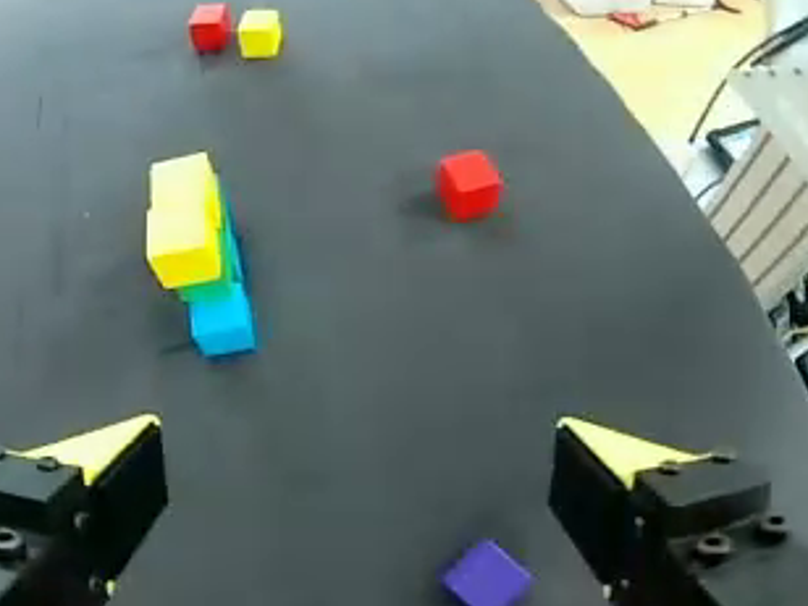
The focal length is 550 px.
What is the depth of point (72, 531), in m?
0.068
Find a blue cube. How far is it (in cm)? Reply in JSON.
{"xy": [221, 318], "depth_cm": 29.1}
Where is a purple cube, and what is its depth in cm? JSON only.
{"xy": [484, 578], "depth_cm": 21.2}
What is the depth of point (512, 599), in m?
0.227
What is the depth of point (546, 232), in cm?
35.8
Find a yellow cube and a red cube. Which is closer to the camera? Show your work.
Yellow cube: at (182, 240), depth ≈ 25.3 cm
Red cube: at (468, 179), depth ≈ 34.6 cm
Depths: 25.3 < 34.6
Closer: yellow cube
